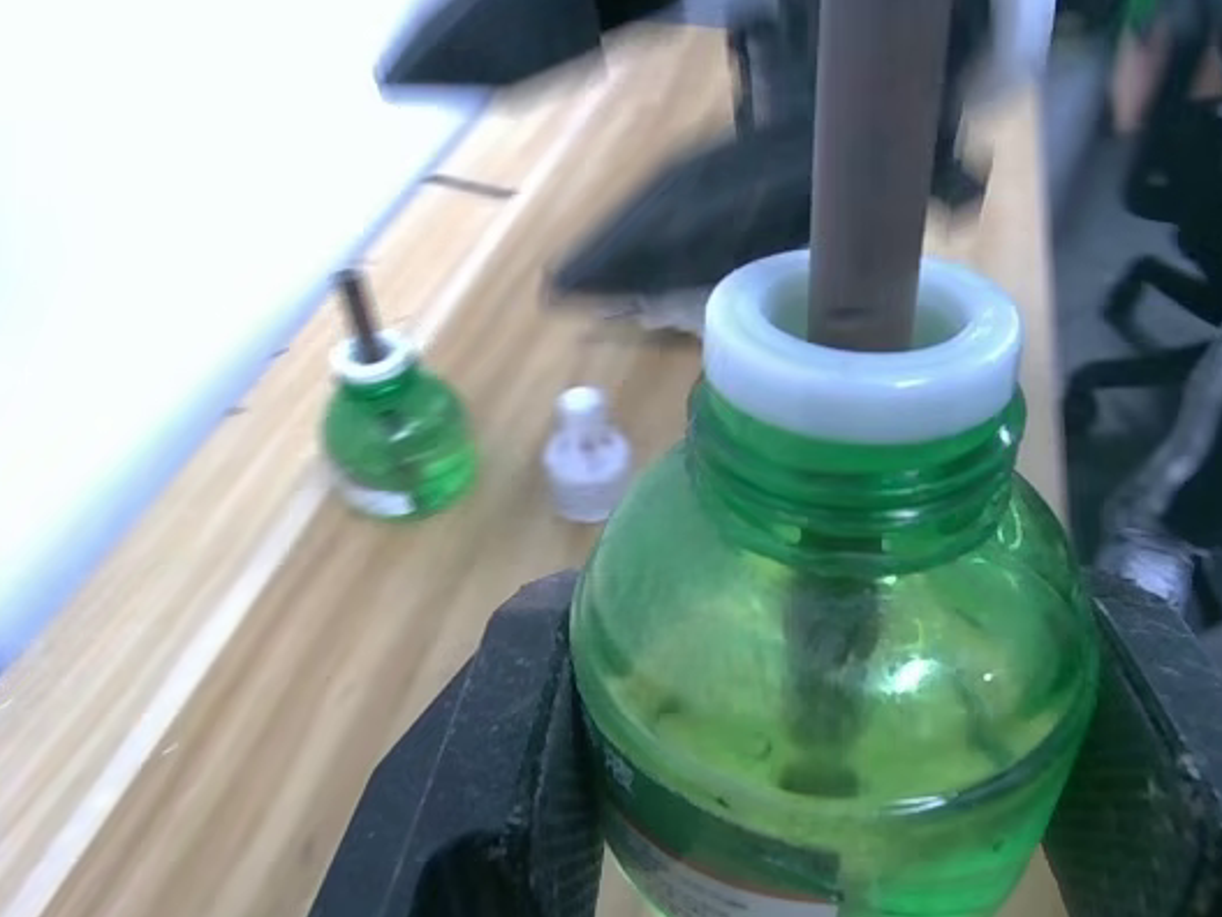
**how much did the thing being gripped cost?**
can't tell that from a photo.

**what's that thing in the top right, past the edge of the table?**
it looks like a black office chair, only partly in view.

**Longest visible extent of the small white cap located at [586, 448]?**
Measured end to end, the small white cap located at [586, 448] is approximately 4.3 cm.

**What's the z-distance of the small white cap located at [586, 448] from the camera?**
The small white cap located at [586, 448] is at a depth of 27.4 cm.

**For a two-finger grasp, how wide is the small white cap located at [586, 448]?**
The true width of the small white cap located at [586, 448] is 2.7 cm.

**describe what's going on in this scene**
a black gripper is holding a green see-through bottle with a white collar and a dark rod sticking out of it. behind it on a wood-grain table are a similar green bottle and a small clear and white container, with blurry dark objects further back. there's a bright white area on the left and a floor with dark furniture on the right.

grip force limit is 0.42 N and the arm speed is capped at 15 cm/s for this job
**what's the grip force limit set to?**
the grip force limit is 0.42 N.

